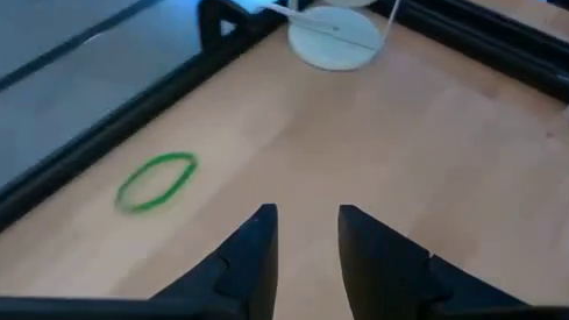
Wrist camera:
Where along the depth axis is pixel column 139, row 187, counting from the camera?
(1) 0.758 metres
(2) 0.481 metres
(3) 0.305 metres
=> 3
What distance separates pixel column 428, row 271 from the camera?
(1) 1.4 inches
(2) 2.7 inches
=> 2
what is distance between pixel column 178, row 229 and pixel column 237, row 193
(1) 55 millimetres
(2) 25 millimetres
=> 1
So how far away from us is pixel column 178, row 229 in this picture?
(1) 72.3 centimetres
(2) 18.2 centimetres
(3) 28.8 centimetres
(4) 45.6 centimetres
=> 3
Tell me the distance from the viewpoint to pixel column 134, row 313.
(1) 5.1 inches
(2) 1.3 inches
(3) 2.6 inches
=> 2
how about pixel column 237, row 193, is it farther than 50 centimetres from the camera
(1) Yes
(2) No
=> 2
